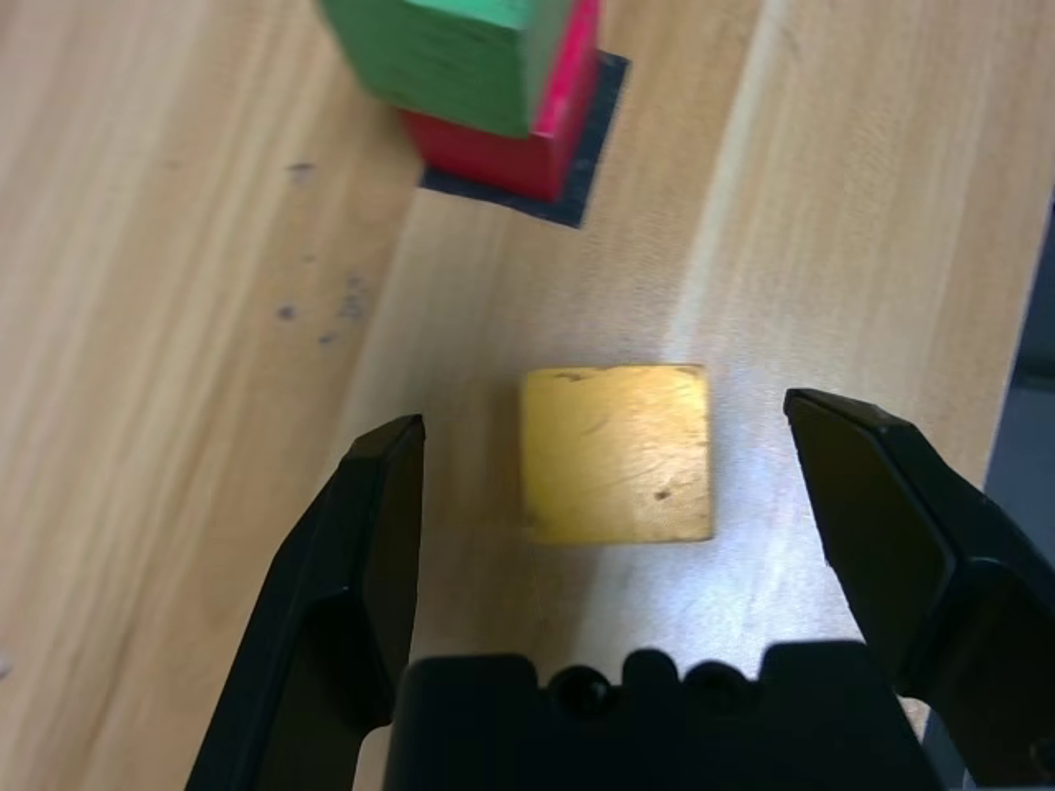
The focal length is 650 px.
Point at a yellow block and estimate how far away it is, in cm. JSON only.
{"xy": [617, 454], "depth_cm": 14.3}
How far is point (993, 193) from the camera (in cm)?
17.9
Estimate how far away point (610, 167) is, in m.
0.189
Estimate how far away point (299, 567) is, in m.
0.080
